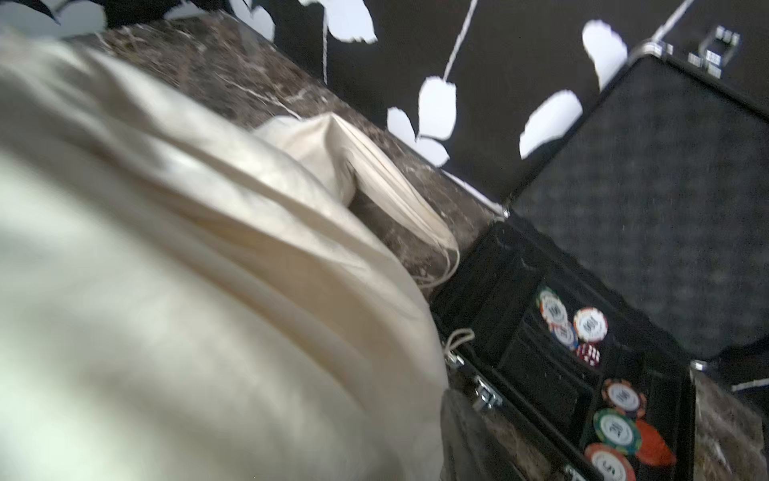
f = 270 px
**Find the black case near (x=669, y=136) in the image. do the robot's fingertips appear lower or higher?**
lower

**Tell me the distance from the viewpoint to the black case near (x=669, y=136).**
268 mm

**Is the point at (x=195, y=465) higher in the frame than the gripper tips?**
no

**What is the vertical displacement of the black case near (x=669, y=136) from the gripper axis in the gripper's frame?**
up by 61 mm

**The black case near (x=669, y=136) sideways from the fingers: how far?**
right by 285 mm

